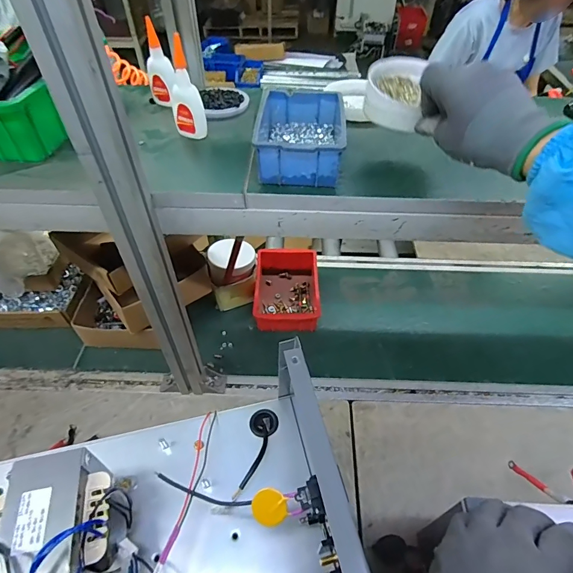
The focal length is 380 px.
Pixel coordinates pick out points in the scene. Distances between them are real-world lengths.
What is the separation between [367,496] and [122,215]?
1.719 feet

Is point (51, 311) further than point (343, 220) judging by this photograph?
Yes

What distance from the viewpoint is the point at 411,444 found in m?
0.639

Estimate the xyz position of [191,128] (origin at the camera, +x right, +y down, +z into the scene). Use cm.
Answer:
(-12.2, -20.4, 50.2)

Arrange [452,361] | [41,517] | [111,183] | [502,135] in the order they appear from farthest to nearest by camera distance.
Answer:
1. [452,361]
2. [111,183]
3. [502,135]
4. [41,517]

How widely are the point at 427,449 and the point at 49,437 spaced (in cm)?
62.8

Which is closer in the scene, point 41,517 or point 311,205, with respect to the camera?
point 41,517

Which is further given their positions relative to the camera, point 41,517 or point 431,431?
point 431,431

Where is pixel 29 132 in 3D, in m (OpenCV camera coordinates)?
(-0.291, -0.174, 0.444)

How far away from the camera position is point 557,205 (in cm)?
28.5

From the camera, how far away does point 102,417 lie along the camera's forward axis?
2.165 feet

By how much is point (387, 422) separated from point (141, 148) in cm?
57.2

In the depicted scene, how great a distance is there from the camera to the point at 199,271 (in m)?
0.728

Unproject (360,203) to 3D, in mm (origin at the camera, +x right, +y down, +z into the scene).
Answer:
(85, -94, 434)

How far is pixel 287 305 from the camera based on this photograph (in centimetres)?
81.8

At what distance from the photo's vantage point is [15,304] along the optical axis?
0.758m

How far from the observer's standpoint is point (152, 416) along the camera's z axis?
65.7cm

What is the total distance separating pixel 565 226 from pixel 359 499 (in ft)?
1.573

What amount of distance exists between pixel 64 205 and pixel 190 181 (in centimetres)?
14.4

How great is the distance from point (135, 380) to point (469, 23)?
1.343 meters

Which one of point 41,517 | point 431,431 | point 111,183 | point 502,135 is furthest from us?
point 431,431

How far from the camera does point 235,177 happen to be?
0.469 meters

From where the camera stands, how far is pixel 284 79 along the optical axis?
145.7 centimetres
